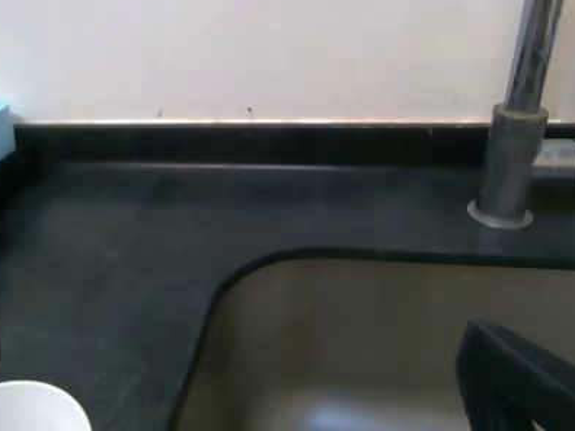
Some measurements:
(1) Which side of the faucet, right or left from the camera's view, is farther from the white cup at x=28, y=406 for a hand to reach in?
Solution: right
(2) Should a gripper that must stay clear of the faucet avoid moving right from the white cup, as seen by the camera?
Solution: yes
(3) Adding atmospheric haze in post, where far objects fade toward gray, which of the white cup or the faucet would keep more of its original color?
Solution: the white cup
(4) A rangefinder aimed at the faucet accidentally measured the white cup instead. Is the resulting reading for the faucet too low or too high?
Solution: too low
